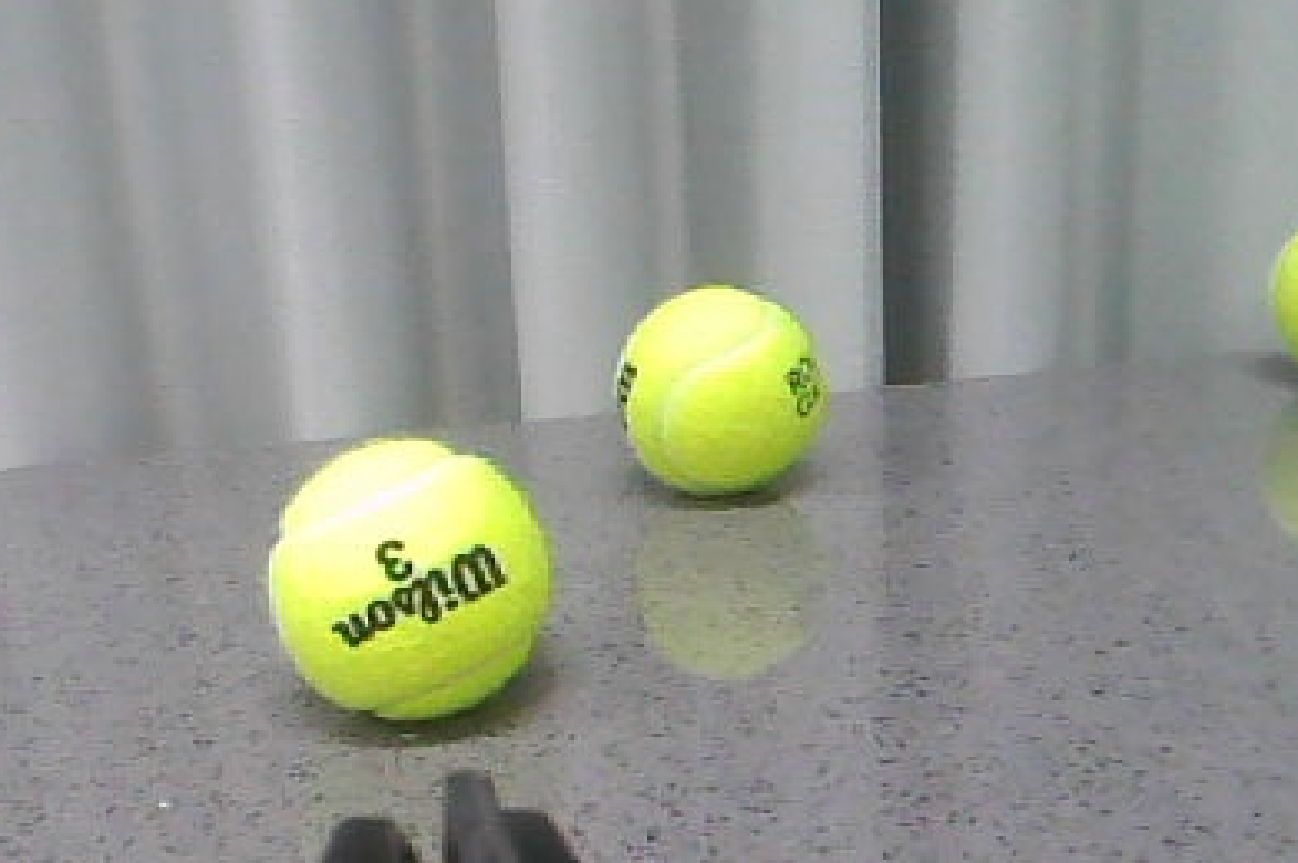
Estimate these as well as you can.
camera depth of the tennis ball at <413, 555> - 36.8 cm
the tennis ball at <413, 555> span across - 6.6 cm
